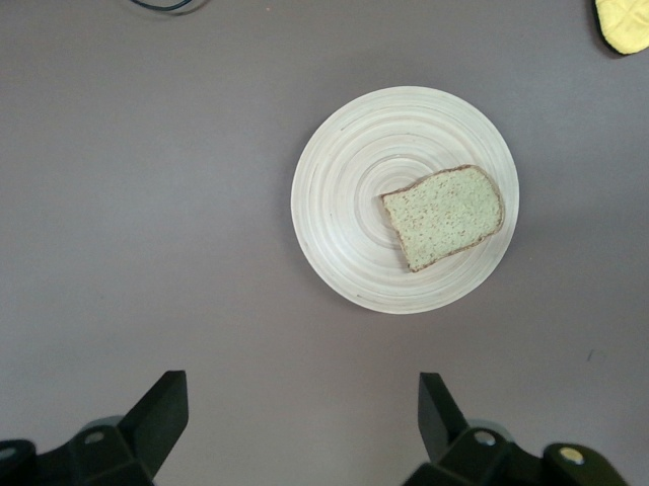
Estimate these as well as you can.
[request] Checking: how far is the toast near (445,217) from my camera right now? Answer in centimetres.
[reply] It's about 53.3 centimetres away.
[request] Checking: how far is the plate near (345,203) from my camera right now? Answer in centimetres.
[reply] It's about 55.3 centimetres away.
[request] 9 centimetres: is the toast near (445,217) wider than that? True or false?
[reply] true
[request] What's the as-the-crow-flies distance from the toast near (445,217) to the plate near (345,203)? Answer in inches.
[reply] Around 5.5 inches, point to point.
